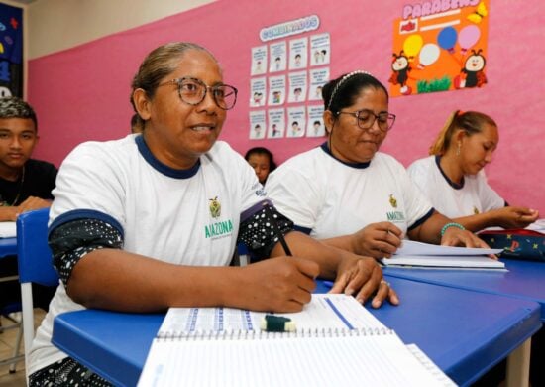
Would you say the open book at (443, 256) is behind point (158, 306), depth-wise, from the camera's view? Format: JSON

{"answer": true}

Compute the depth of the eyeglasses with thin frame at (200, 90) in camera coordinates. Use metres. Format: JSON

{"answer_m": 1.24}

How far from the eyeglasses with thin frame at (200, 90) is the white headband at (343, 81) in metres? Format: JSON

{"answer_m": 0.61}

